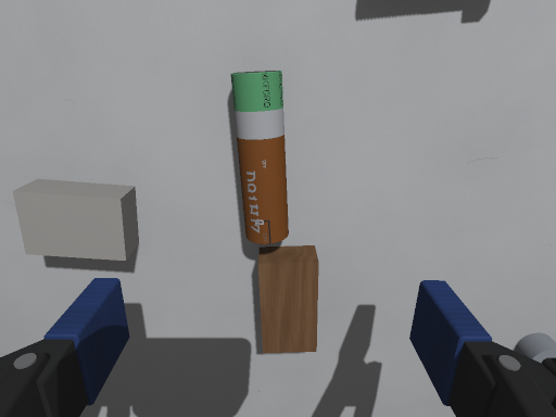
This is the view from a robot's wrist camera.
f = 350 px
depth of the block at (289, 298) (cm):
15.5
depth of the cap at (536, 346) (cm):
17.7
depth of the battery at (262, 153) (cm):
12.7
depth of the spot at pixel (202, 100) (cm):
13.7
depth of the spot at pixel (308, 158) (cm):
14.7
